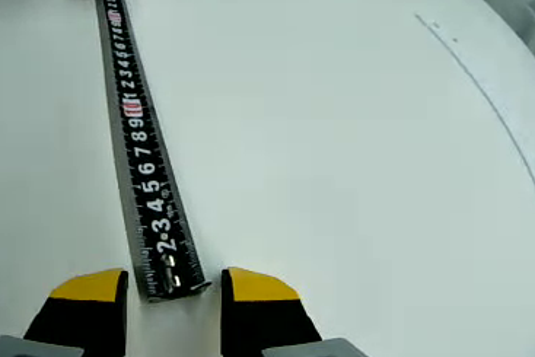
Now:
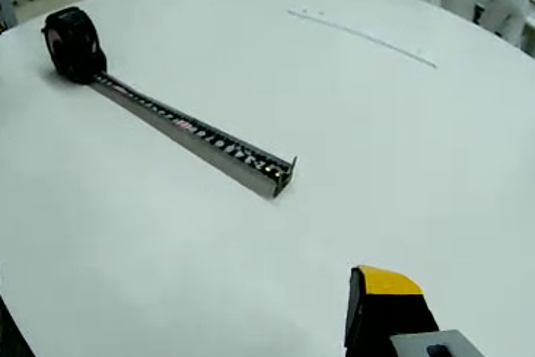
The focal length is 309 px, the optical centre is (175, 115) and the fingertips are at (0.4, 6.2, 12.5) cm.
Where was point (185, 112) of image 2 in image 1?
[153, 92]
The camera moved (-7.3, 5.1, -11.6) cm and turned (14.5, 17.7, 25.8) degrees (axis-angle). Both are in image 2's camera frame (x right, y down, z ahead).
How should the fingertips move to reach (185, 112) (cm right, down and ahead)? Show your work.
Match in image 1: (153, 92)
Lens distortion: small
Without the rotation = (153, 92) rotated by (-14.5, -17.7, -25.8) degrees = (63, 206)
Disparity in x = 63 - 185 = -122 px
Pixels from centre = 63 - 175 = -112 px
Depth = (focal length × move right - pixels from centre × move ahead) / disparity = (309 × (-7.3) - (-112) × (-11.6)) / (-122) = (-2255.7 - 1299.2) / (-122) = -3554.9 / (-122) = 29.1 cm
Right of the camera = (x - centre x) × depth / focal length = (185 - 175) × 29.1 / 309 = 0.9 cm
Down from the camera = (y - centre y) × depth / focal length = (112 - 115) × 29.1 / 309 = -0.3 cm
Offset = (right, down, depth) - fingertips = (0.9, -0.3, 29.1) - (0.4, 6.2, 12.5) = (0.5, -6.5, 16.6) cm
Between the fingers? no
